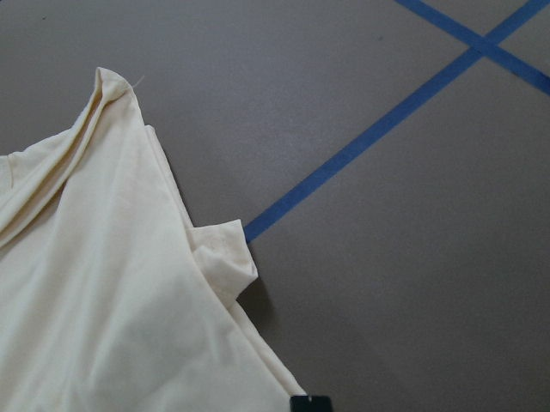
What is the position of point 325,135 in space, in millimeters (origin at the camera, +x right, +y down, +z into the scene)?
(30, -42, 241)

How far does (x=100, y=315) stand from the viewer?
0.21 metres

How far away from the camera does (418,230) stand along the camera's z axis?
20.2cm

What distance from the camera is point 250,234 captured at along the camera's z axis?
8.89 inches

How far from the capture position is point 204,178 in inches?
9.88

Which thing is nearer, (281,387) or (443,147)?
(281,387)

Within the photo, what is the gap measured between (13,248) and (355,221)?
0.751 ft

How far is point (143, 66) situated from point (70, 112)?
69mm

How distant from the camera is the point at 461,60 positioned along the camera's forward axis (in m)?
0.24

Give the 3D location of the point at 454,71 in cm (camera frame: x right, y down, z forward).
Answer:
(10.6, -7.9, 23.6)

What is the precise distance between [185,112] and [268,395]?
193 mm

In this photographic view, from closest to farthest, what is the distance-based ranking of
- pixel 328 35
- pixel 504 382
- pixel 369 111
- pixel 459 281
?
pixel 504 382 → pixel 459 281 → pixel 369 111 → pixel 328 35

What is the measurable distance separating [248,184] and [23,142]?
20.2 centimetres

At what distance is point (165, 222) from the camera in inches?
8.52

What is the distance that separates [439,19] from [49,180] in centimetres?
27.6

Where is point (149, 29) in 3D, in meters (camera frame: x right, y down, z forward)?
(-0.105, -0.146, 0.331)

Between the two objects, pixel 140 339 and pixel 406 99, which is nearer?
pixel 140 339

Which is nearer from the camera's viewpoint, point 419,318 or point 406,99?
point 419,318

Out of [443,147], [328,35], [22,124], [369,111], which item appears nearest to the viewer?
[443,147]

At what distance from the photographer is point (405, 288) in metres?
0.19

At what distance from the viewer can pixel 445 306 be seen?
185 mm

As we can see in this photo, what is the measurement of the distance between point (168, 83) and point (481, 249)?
0.776 ft

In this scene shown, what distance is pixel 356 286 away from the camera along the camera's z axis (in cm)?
19.9
